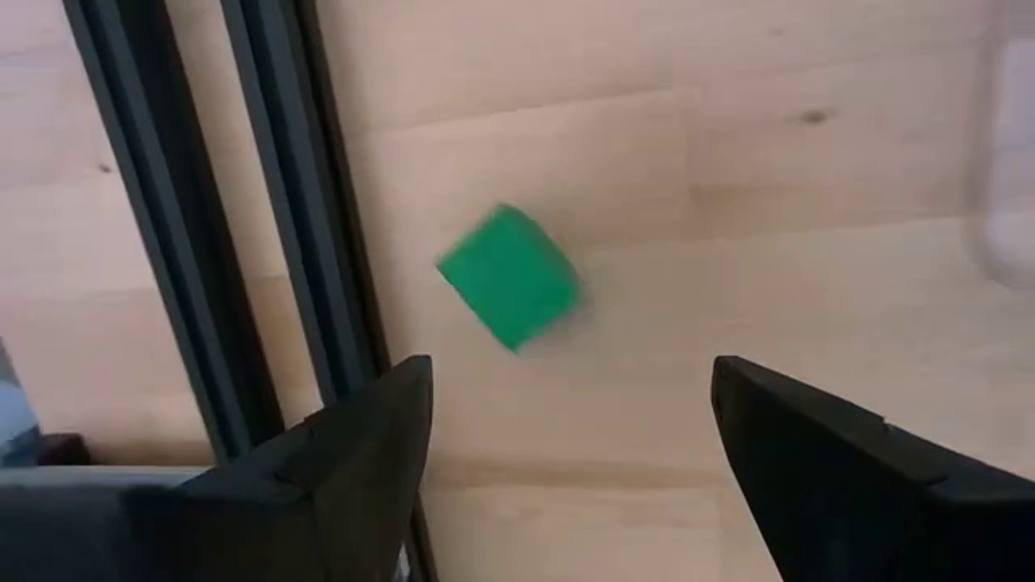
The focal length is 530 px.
From the image, the width of the green block at column 510, row 275 is estimated at 38 millimetres.
The camera is separated from the green block at column 510, row 275 by 165 millimetres.
